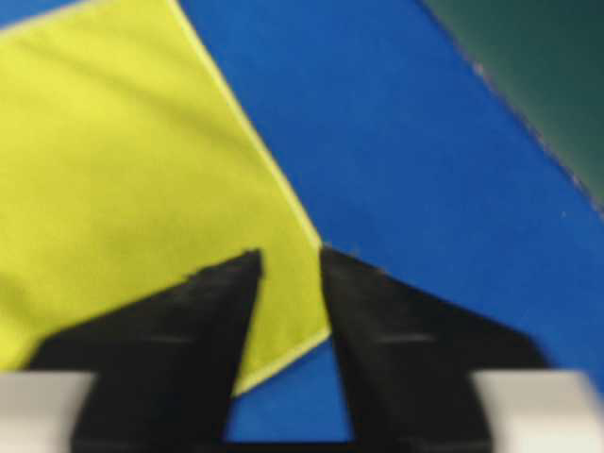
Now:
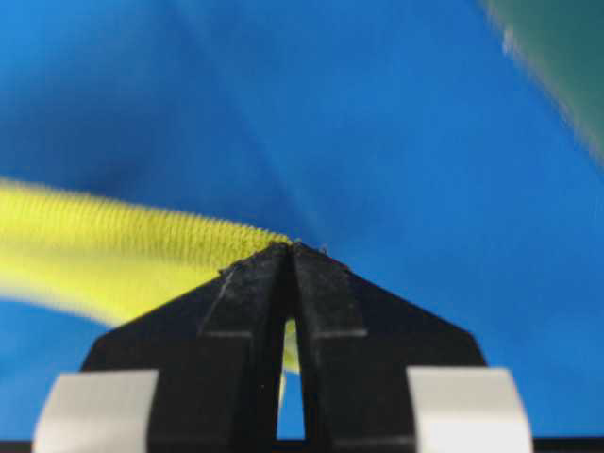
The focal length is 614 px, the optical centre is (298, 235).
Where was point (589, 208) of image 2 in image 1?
[590, 228]
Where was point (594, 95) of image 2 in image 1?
[594, 127]
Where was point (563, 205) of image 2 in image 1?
[564, 224]
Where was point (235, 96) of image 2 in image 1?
[247, 106]
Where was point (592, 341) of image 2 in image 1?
[594, 357]
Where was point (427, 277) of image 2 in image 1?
[425, 283]
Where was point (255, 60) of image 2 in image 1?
[268, 76]
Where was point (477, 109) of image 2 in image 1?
[479, 131]
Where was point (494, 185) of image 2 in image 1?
[495, 201]
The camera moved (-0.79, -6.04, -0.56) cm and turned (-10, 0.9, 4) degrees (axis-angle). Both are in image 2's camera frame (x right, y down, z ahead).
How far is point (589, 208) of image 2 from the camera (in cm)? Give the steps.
Match in image 1: (590, 228)
Lens distortion: small
Without the rotation = (590, 228) rotated by (10, -0.9, -4) degrees = (579, 100)
Disparity in y = 100 - 208 = -108 px
Pixels from centre = 100 - 235 = -135 px
Depth = (focal length × move down - pixels from centre × move ahead) / disparity = (614 × (-6.04) - (-135) × (-0.56)) / (-108) = (-3708.56 - 75.6) / (-108) = -3784.16 / (-108) = 35.0 cm
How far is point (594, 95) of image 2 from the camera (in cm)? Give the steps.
Match in image 1: (594, 127)
Lens distortion: small
Without the rotation = (594, 127) rotated by (10, -0.9, -4) degrees = (584, -8)
Disparity in y = -8 - 95 = -103 px
Pixels from centre = -8 - 235 = -243 px
Depth = (focal length × move down - pixels from centre × move ahead) / disparity = (614 × (-6.04) - (-243) × (-0.56)) / (-103) = (-3708.56 - 136.08) / (-103) = -3844.64 / (-103) = 37.3 cm
